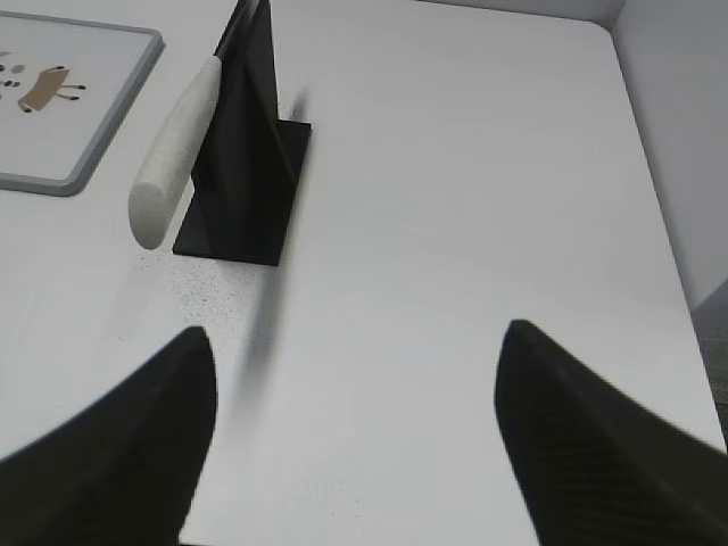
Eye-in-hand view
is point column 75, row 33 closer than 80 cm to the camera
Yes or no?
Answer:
yes
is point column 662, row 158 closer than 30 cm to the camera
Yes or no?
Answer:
no
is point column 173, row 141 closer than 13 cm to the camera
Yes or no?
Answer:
no
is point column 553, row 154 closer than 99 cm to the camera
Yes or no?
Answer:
yes
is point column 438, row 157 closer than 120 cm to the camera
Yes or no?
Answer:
yes
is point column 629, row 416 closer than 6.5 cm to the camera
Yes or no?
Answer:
no
